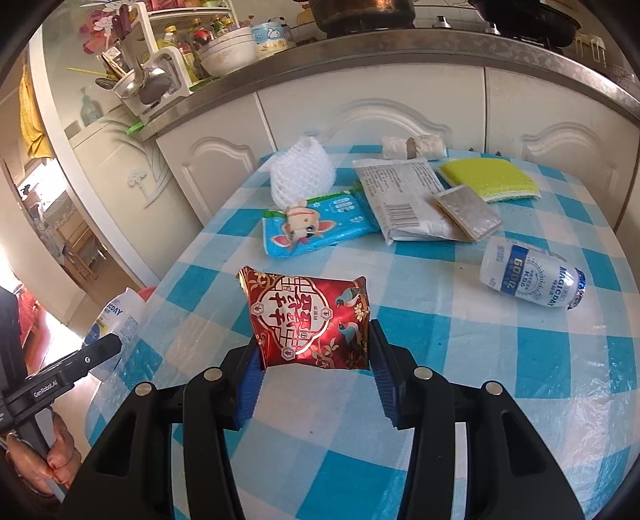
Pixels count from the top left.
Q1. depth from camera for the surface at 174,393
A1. The depth is 7.0cm.

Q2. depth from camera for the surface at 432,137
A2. The depth is 31.0cm.

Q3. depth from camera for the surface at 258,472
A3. The depth is 11.4cm.

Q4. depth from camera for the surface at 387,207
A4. The depth is 22.1cm.

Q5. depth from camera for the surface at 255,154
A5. The depth is 50.2cm.

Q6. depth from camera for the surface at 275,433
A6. The depth is 13.3cm.

